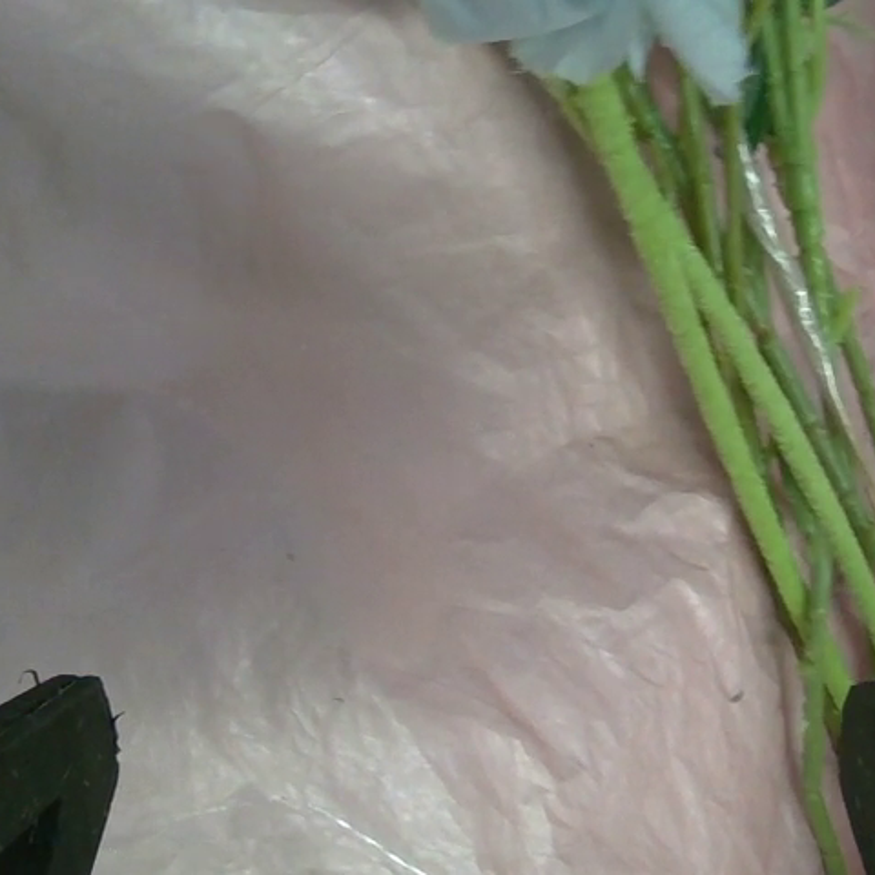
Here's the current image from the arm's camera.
Which vertical way does the arm shift, in its camera's picture, to aim straight at the blue bloom?
=> Up
how far forward must the claw go to be level with the blue bloom
No need to be exact.
=> 3 in
how much to move the arm left or right and up or down so it lines up with the wrapping sheet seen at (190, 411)
No need to be exact.
=> Left: 2 in, up: 1 in
remaining TCP advance to the wrapping sheet? No need to be exact.
=> 2 in
